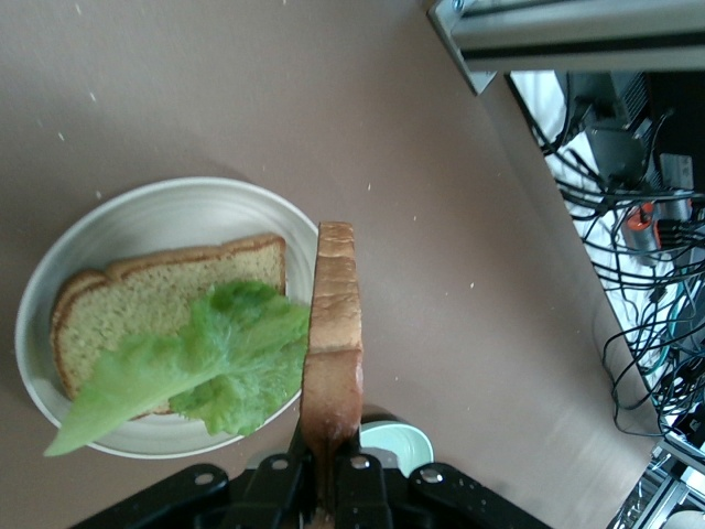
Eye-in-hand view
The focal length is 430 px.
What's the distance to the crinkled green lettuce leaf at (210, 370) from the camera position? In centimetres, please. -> around 26 cm
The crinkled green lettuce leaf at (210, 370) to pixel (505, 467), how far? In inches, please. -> around 22 in
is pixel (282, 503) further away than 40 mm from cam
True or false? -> true
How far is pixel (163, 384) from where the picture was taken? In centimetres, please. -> around 24 cm
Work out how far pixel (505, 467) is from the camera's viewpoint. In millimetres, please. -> around 658 mm
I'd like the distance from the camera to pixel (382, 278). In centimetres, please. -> around 38 cm
